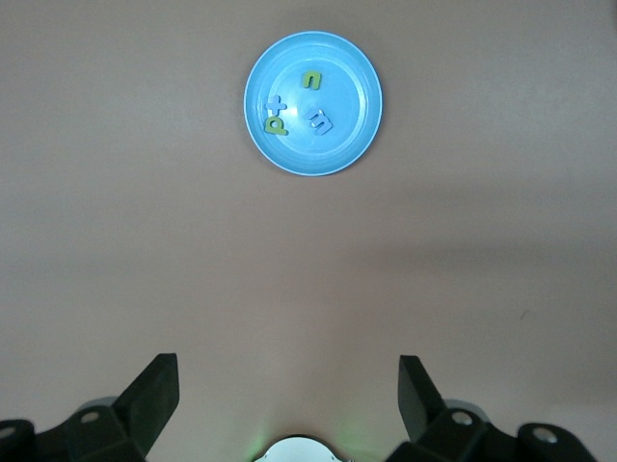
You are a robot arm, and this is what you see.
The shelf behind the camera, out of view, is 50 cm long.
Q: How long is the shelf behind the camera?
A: The shelf is 50 cm long.
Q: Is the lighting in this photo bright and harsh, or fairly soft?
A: The lighting is fairly soft, with faint shadows on the surface.
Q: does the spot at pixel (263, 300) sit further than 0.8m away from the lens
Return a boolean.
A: false
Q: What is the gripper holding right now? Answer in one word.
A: Nothing
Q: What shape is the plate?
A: The plate is round.
